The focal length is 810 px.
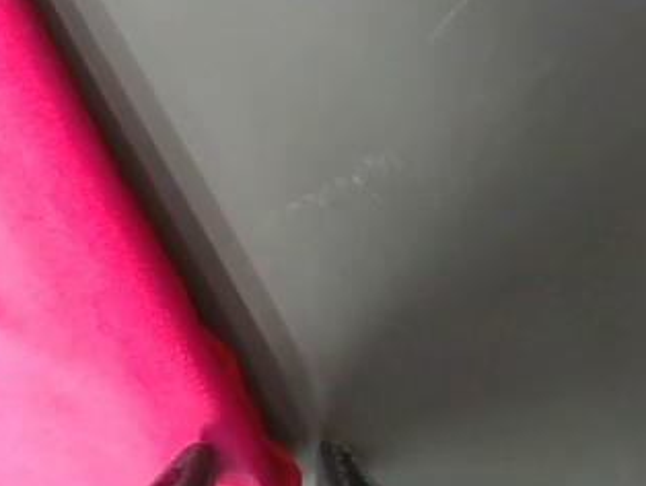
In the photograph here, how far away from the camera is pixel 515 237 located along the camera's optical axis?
0.114 meters

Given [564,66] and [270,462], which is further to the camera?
[270,462]

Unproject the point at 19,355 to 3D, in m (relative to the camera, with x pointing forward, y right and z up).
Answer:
(0.170, -0.066, -0.024)

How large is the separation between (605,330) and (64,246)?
0.318ft

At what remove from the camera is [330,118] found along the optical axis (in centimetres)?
12.3

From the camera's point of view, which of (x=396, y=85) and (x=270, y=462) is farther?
(x=270, y=462)

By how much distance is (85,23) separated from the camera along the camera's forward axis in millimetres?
142

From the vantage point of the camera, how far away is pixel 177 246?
0.485ft

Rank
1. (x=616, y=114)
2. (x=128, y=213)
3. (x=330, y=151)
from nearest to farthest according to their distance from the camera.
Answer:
(x=616, y=114) < (x=330, y=151) < (x=128, y=213)

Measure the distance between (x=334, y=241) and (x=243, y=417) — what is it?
0.130ft

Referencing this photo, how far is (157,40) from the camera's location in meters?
0.135

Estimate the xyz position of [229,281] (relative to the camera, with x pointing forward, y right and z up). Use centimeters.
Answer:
(14.4, -1.7, -0.7)

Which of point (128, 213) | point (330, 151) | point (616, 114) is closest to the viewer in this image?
point (616, 114)

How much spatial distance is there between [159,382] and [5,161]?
0.167 ft

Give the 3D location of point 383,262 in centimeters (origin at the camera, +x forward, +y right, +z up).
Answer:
(12.6, 0.9, -0.3)

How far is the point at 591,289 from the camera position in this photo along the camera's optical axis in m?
0.110

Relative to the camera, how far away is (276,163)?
13.1cm

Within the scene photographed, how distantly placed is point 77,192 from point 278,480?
64mm

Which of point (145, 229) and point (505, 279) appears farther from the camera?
point (145, 229)

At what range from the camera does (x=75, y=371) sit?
16.2cm

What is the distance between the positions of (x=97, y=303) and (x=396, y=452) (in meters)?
0.063

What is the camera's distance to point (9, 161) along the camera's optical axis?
0.152 metres

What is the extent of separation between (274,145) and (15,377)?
0.086 m
